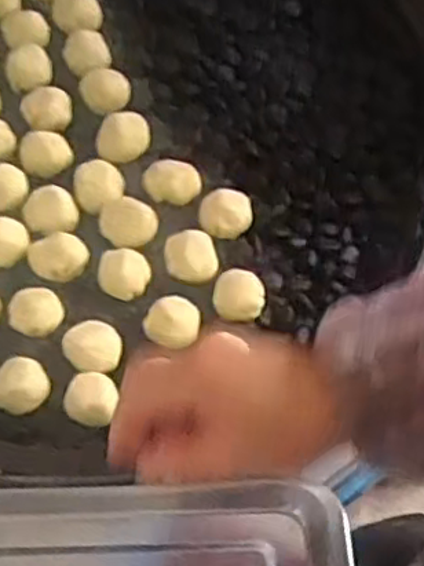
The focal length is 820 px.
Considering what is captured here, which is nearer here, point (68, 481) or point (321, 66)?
point (68, 481)

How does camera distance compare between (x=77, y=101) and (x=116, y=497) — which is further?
(x=77, y=101)

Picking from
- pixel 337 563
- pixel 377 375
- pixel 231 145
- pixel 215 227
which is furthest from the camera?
pixel 231 145

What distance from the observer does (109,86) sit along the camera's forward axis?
67.3 centimetres

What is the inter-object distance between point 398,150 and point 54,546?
0.405m

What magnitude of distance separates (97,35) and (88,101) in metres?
0.055

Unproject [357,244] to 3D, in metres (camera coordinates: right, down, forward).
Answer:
(0.109, -0.028, 0.637)

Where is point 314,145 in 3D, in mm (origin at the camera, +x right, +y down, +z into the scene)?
(81, -108, 678)

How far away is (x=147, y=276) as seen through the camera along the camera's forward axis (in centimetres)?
59.0

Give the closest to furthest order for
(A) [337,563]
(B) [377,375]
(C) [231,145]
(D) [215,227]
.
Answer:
(B) [377,375] → (A) [337,563] → (D) [215,227] → (C) [231,145]

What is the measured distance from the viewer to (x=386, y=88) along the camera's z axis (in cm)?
70.3

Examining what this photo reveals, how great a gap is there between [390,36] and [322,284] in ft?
0.774

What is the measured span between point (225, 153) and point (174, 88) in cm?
7.8

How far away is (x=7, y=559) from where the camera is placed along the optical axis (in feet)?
1.687

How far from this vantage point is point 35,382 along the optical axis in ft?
1.751

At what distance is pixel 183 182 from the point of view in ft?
2.073

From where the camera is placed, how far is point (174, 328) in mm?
566

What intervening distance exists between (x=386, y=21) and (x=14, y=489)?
488 millimetres

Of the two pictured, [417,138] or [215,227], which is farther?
[417,138]

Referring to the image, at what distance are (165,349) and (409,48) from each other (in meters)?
0.334

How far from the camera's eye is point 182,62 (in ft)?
2.354

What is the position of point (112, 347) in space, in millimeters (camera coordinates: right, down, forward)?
(-69, 45, 557)

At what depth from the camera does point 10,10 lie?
71.7 cm
